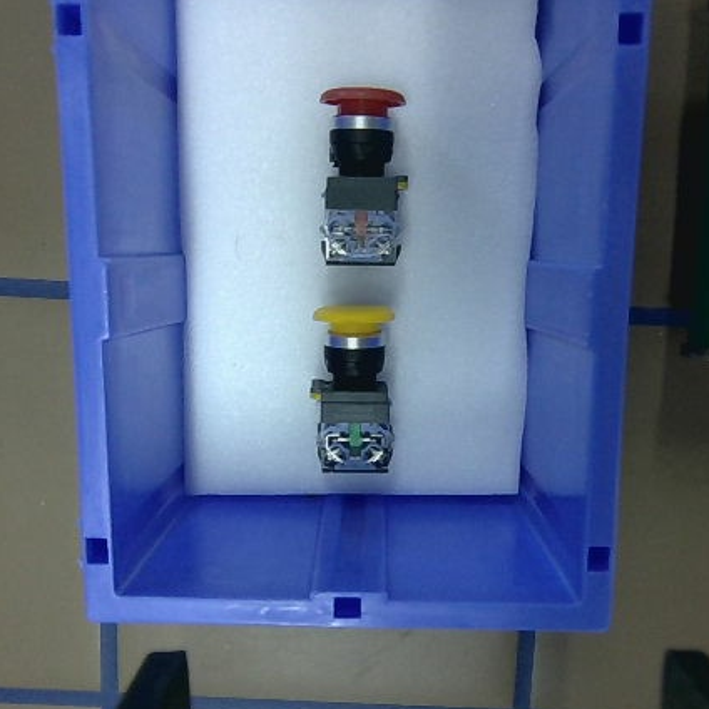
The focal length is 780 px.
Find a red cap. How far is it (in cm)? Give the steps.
Position in the image: (370, 101)
Edges: (321, 102), (405, 102)
Apparent span = 405 - 321 = 84 px
Real span ~ 3.7 cm
Distance = focal length * real span / apparent span = 780 * 3.7 / 84 = 34.4 cm
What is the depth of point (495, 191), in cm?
37.7
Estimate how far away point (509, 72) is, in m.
0.367
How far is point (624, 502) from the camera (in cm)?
43.4
